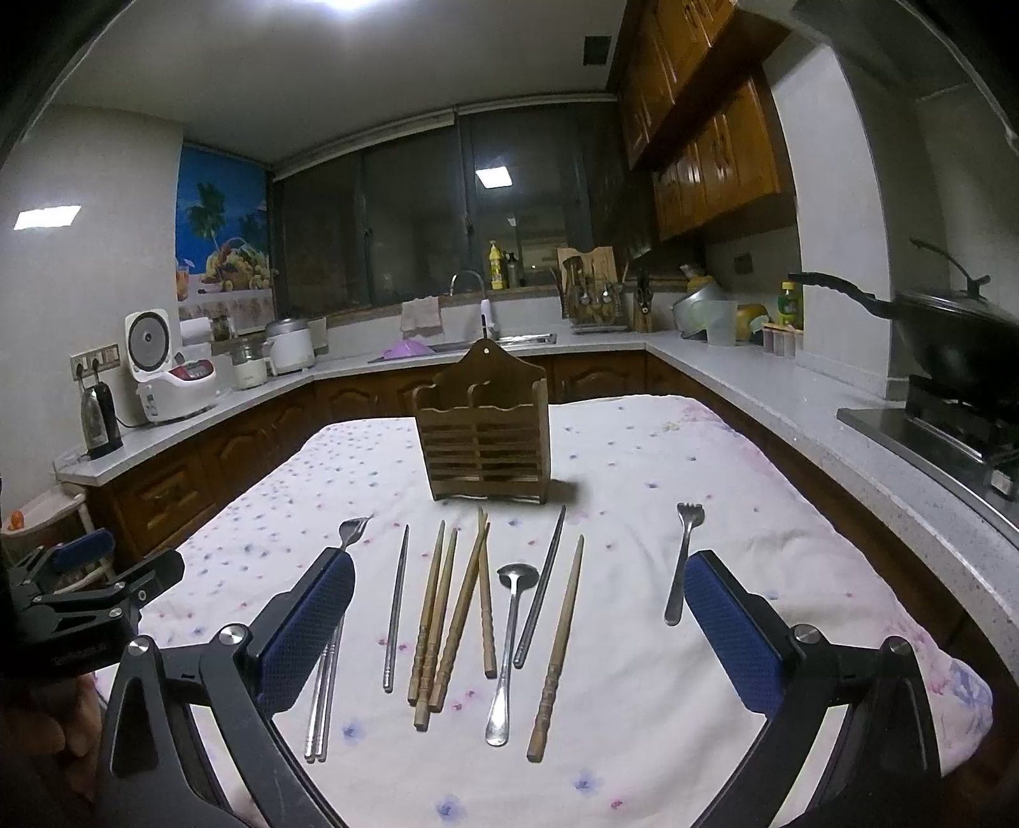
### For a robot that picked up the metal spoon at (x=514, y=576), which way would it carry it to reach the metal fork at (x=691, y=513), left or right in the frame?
right

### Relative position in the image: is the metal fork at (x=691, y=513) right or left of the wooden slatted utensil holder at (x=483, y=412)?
right

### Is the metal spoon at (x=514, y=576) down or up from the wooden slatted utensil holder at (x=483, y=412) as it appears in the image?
down

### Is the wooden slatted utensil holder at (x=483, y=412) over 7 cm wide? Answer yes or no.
yes

